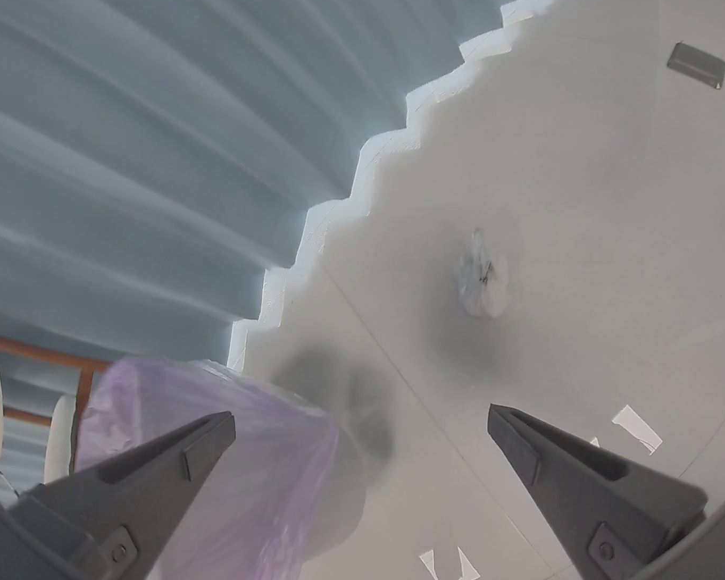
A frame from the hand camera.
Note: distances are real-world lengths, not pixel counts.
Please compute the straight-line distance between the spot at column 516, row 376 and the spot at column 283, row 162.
54.9 cm
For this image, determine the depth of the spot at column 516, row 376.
32.5 cm
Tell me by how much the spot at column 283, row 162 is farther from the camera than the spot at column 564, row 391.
22.7 cm
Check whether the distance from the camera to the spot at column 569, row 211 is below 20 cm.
No
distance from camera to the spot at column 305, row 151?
48.7 cm
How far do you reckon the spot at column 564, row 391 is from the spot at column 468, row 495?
18.7 cm
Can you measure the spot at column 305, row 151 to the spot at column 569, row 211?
46.6 cm
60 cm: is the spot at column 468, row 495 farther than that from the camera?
No
